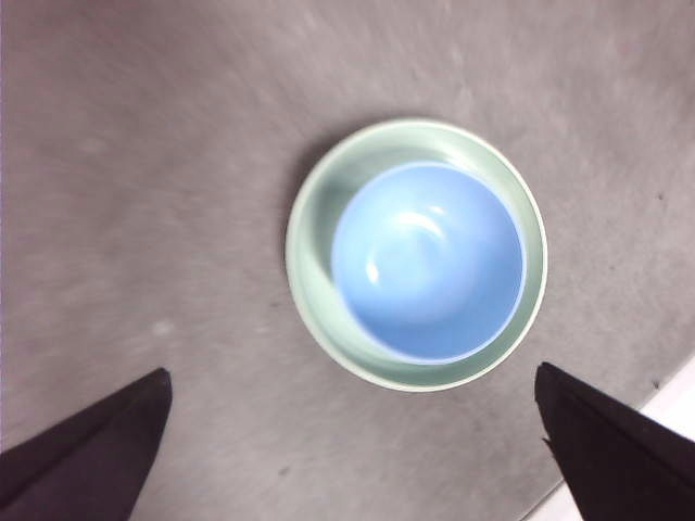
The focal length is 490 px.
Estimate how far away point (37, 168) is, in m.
0.34
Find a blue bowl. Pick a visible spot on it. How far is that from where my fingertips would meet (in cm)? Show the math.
Where the fingertips would meet: at (359, 379), depth: about 12.3 cm
Blue bowl: at (428, 268), depth: about 38.5 cm
Forward = object depth - fingertip depth = 38.5 - 12.3 = 26.2 cm
Right of the fingertips: about 5.6 cm
Down from the fingertips: about -2.4 cm
Distance = sqrt(forward^2 + right^2 + down^2) = sqrt(26.2^2 + 5.6^2 + (-2.4)^2) = 26.9 cm
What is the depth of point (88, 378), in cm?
34.3
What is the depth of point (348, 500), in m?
0.37
